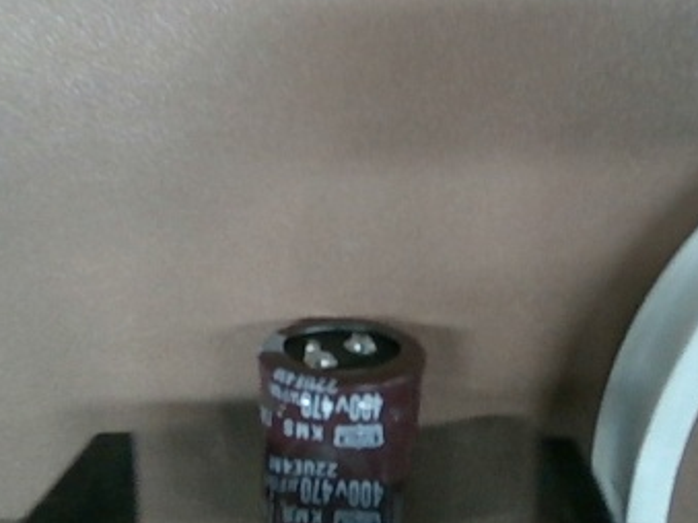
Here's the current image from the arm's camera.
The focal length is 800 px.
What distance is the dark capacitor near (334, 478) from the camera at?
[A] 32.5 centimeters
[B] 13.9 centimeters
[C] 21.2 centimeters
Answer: [B]
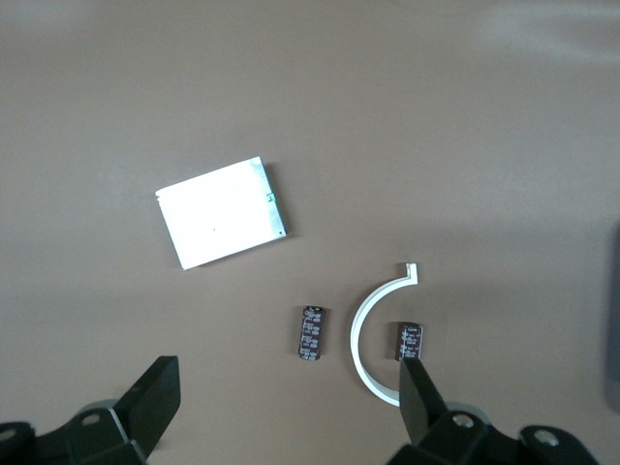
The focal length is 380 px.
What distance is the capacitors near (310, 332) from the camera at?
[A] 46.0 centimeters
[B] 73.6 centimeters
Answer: [A]
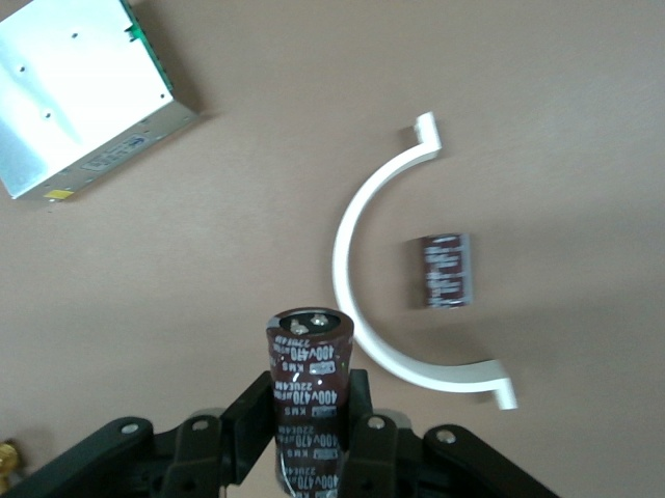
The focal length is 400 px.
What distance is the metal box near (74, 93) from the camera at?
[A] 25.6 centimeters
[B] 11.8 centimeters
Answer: [A]
